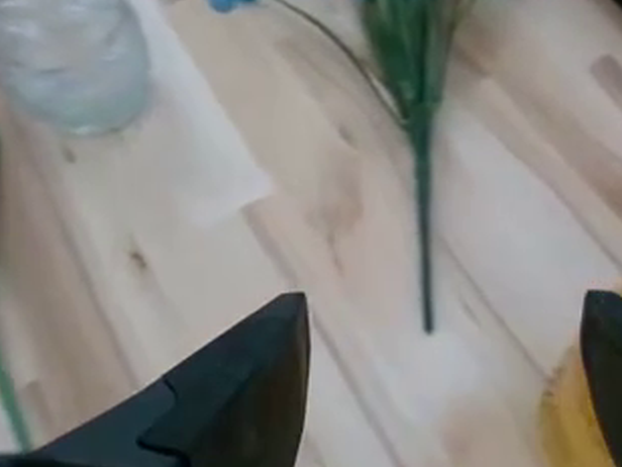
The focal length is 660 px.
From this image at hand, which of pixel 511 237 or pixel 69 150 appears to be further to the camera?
pixel 69 150

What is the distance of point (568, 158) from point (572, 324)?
3.53 inches

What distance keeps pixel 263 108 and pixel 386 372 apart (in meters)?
0.159

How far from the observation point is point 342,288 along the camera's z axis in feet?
1.003

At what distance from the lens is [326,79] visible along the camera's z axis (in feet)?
1.192

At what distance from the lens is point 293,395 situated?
0.092 metres

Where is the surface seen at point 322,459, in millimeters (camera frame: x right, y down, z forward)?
(6, 92, 273)

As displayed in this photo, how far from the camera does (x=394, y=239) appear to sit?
1.031 feet

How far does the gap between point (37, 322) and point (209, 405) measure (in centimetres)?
27.2

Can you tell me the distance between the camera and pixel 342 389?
0.933ft

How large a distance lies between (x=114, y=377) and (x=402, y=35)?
0.219m

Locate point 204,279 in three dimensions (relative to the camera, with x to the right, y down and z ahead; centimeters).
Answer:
(-4.8, 2.2, 31.6)

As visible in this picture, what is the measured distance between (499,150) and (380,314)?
10.8 centimetres

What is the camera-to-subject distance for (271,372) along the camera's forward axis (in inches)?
3.17

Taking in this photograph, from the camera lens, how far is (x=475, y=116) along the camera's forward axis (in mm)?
342

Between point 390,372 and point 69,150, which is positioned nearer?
point 390,372

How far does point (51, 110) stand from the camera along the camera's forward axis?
12.96 inches

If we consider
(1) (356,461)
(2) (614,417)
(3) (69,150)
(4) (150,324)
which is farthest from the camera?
(3) (69,150)

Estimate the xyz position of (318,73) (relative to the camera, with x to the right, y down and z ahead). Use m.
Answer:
(0.005, -0.089, 0.366)

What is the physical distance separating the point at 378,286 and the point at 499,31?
0.569ft

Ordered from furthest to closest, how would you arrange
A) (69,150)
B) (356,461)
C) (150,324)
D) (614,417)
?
(69,150)
(150,324)
(356,461)
(614,417)

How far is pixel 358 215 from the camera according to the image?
0.323 m

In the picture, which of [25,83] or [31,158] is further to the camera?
[31,158]
